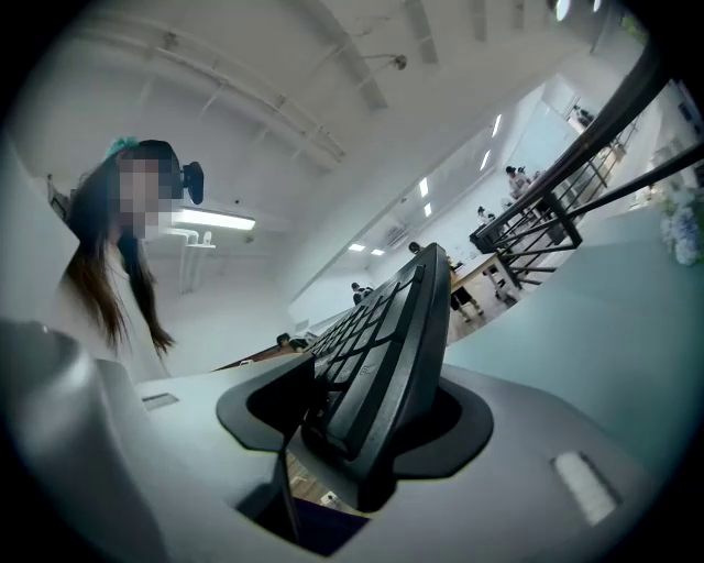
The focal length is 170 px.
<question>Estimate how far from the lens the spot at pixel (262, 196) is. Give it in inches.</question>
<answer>88.9 in</answer>
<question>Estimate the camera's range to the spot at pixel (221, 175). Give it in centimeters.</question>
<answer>157.9 cm</answer>
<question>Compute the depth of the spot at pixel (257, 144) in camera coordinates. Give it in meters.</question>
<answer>1.588 m</answer>
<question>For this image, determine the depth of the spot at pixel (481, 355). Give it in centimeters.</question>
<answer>29.9 cm</answer>
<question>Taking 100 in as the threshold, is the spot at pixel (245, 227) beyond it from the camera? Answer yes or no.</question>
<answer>No</answer>
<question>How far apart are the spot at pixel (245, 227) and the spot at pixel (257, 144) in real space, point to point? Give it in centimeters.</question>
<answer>107.5 cm</answer>
